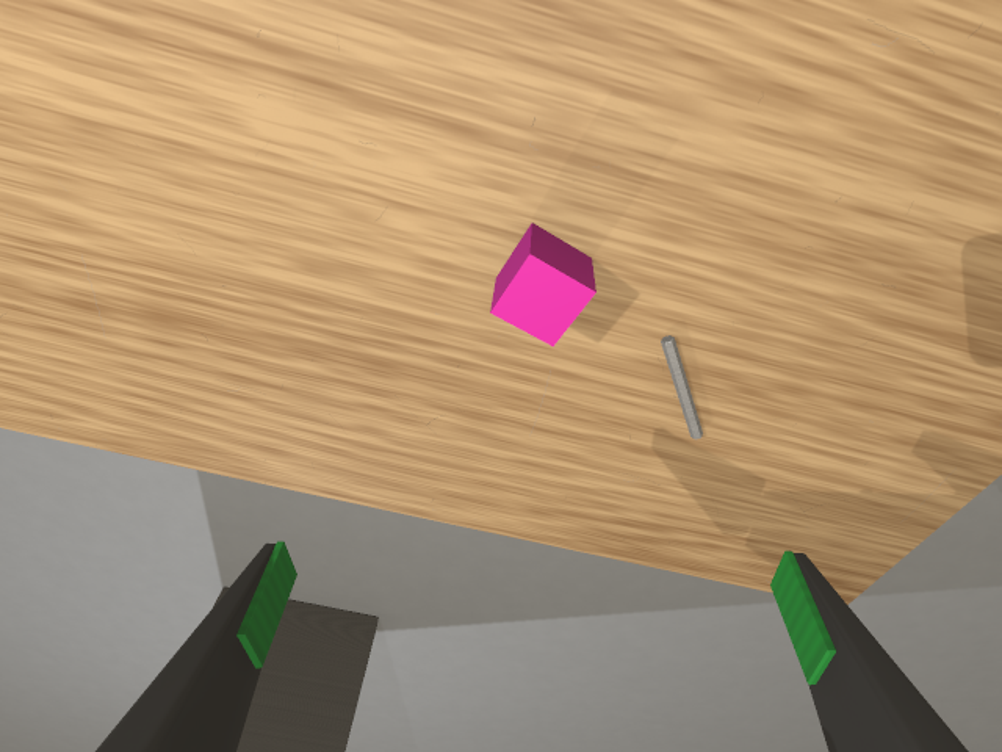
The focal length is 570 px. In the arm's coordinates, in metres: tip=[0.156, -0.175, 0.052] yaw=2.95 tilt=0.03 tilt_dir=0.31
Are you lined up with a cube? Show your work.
Cube: at (544, 285)
Where the gripper would land: (538, 291)
Gap right in the picture ≈ 0.002 m
Gap up in the picture ≈ 0.002 m
Picture right, in the arm's axes = (cos(yaw), sin(yaw)) = (cos(2.95), sin(2.95)) = (-0.982, 0.190)
Picture up, in the arm's axes = (-sin(yaw), cos(yaw)) = (-0.190, -0.982)
Move = gap right × picture right + gap up × picture up = 0.002 × (-0.982, 0.190) + 0.002 × (-0.190, -0.982) = (-0.002, -0.002) m
Target = tip + move = (0.156, -0.175) + (-0.002, -0.002) = (0.154, -0.177) m
Distance to move = √((-0.002)² + (-0.002)²) = 0.003 m
Lined up (within 0.02 m)? 0.003 < 0.02, so yes
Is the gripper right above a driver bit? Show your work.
Driver bit: at (681, 386)
Where the gripper would land: (538, 291)
Gap right in the picture ≈ 0.065 m
Gap up in the picture ≈ -0.060 m
Picture right, in the arm's axes = (cos(yaw), sin(yaw)) = (cos(2.95), sin(2.95)) = (-0.982, 0.190)
Picture up, in the arm's axes = (-sin(yaw), cos(yaw)) = (-0.190, -0.982)
Move = gap right × picture right + gap up × picture up = 0.065 × (-0.982, 0.190) + (-0.060) × (-0.190, -0.982) = (-0.052, 0.071) m
Target = tip + move = (0.156, -0.175) + (-0.052, 0.071) = (0.104, -0.104) m
Distance to move = √((-0.052)² + 0.071²) = 0.088 m
Lined up (within 0.02 m)? 0.088 ≥ 0.02, so no
